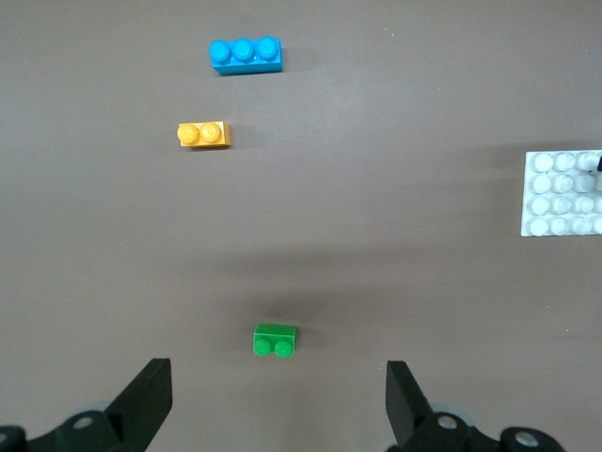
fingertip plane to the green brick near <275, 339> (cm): 38
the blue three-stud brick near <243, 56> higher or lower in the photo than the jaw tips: higher
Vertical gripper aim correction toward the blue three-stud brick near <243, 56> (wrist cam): up
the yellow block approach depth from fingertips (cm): 35
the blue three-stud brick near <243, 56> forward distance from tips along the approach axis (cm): 34
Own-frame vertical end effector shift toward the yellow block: up
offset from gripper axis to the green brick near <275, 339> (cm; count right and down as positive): [-3, 14]
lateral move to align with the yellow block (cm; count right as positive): -14
